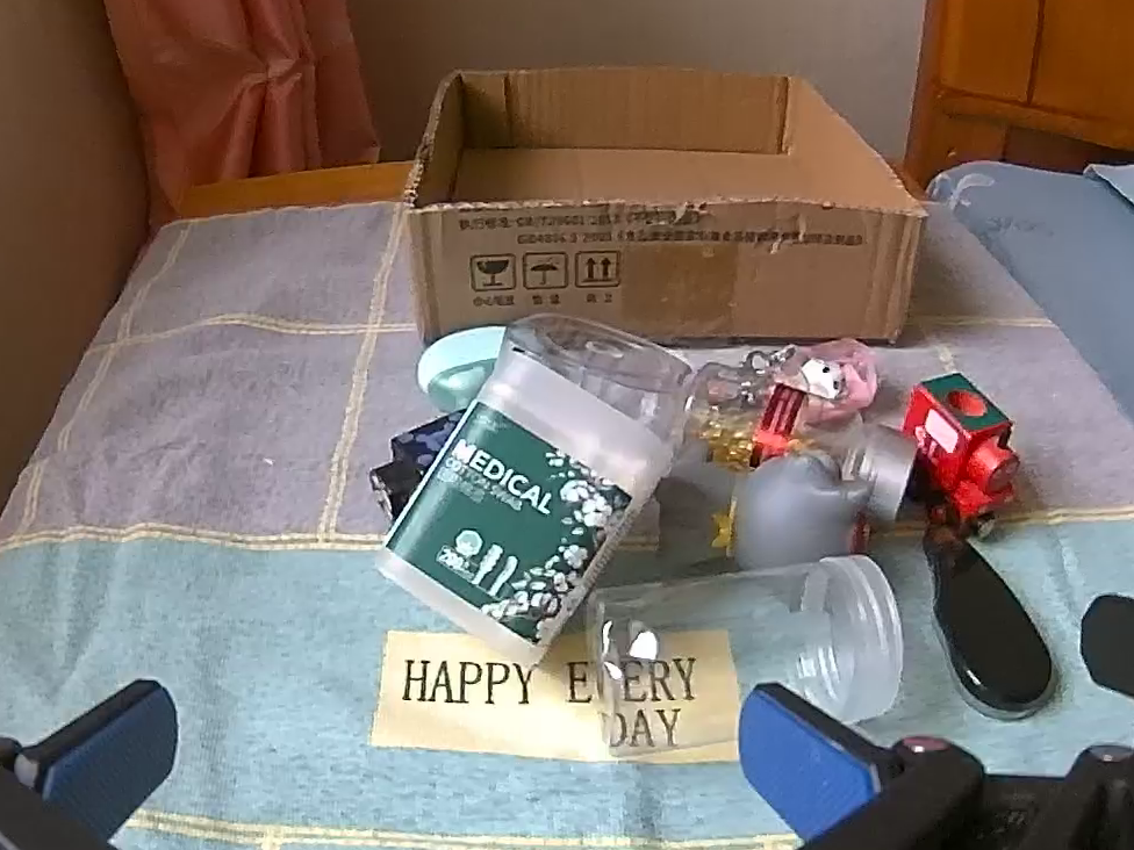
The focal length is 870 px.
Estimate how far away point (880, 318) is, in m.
0.396
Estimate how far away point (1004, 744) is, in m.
0.244
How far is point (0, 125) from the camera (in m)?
0.616
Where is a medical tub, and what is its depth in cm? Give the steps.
Location: (529, 496)
Edges: (454, 428), (630, 527)
Apparent size = sqrt((630 - 454)^2 + (527 - 428)^2) = 202 px
Physical size ≈ 6.3 cm
Depth = focal length * physical size / apparent size = 870 * 6.3 / 202 = 27.1 cm
